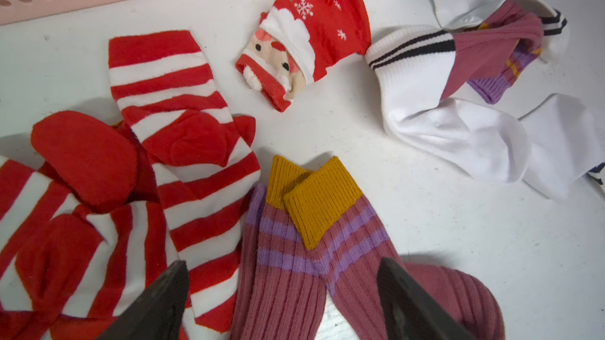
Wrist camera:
What's the left-right separation from the fingertips to the thick mustard cuff @ <320, 200>, in cm? Count right as positive.
Answer:
3.0
Along the gripper's pointing direction, would the thick mustard cuff @ <320, 200> lie beyond a 20 cm advance? Return a boolean.
Answer:
false
